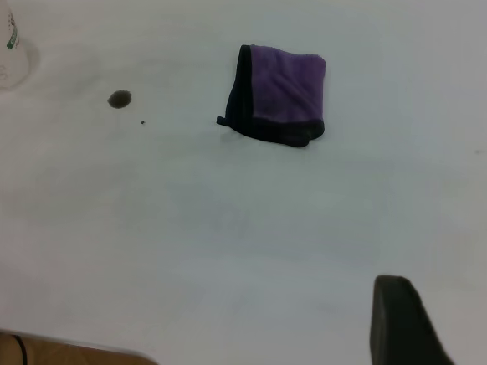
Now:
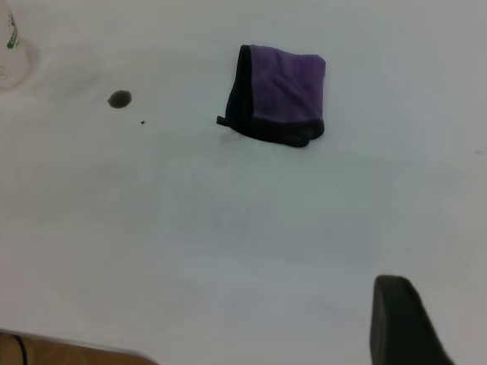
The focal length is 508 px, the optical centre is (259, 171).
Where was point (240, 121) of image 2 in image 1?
[240, 121]
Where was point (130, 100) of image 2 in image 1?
[129, 100]
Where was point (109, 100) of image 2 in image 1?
[108, 100]
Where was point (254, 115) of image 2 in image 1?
[254, 116]
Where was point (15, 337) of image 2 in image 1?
[15, 337]
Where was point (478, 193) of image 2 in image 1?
[477, 193]
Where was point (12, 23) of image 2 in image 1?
[12, 23]
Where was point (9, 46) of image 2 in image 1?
[9, 46]
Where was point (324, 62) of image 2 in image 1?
[324, 62]
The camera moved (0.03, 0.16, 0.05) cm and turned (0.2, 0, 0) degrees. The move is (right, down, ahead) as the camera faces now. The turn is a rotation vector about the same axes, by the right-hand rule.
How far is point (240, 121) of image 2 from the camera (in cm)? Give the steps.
Same point in image 1: (240, 121)
Lens distortion: small
Corrected for the turn = (240, 121) rotated by (-0.2, 0, 0) degrees = (240, 123)
Parallax in y = 123 - 121 = 2 px, too small to triangulate
Depth by eye ≈ 56.8 cm
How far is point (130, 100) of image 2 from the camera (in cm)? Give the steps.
Same point in image 1: (129, 100)
Lens distortion: small
Corrected for the turn = (129, 100) rotated by (-0.2, 0, 0) degrees = (129, 102)
Parallax in y = 102 - 100 = 2 px, too small to triangulate
Depth by eye ≈ 59.5 cm
